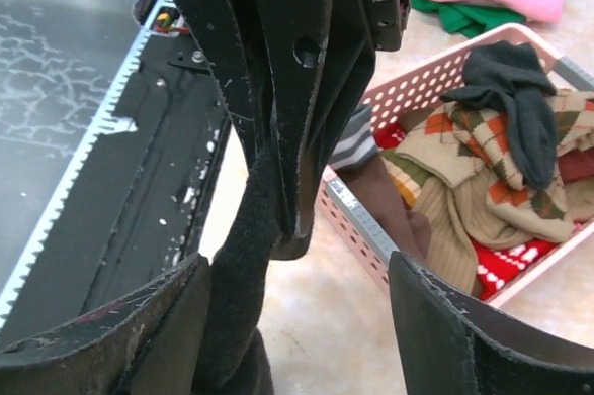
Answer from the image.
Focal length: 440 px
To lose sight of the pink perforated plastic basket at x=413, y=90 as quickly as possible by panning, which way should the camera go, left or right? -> Left
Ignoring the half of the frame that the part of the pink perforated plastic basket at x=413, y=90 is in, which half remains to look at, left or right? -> Left
